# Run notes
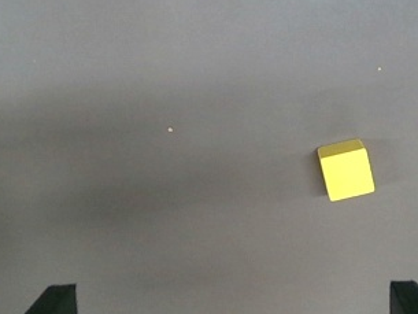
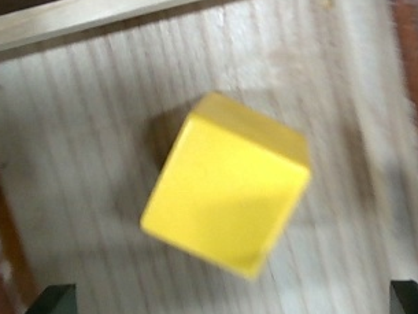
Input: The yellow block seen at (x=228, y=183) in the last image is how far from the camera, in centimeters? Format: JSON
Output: {"answer_cm": 17.6}
